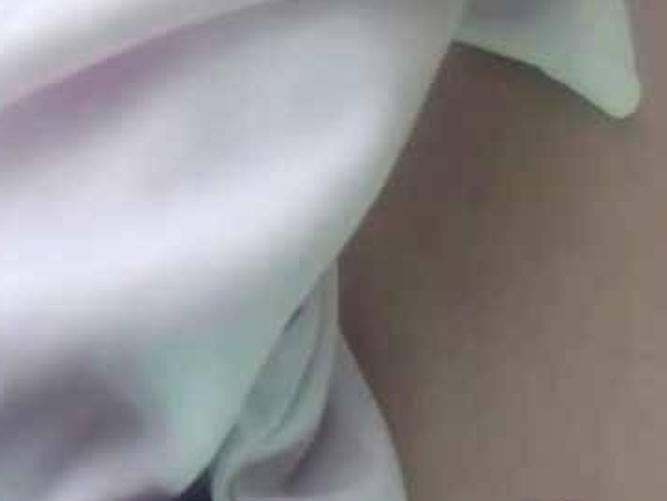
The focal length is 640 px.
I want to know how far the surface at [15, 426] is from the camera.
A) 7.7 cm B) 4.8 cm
A
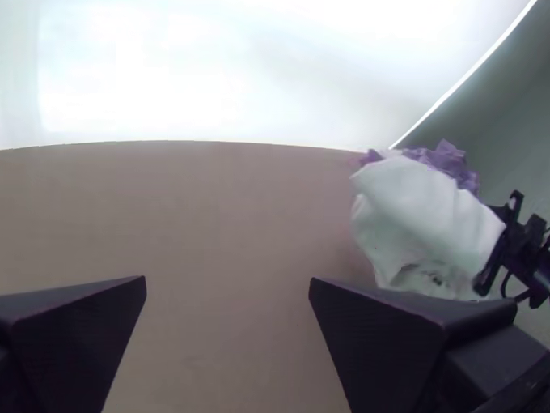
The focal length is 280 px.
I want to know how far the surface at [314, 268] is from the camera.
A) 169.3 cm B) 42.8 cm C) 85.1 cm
B
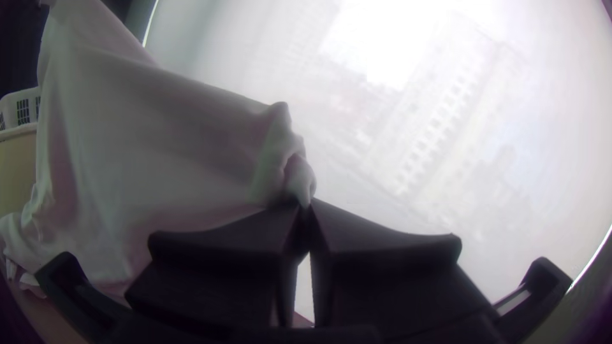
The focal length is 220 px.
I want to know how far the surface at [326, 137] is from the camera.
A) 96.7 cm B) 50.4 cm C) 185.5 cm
B
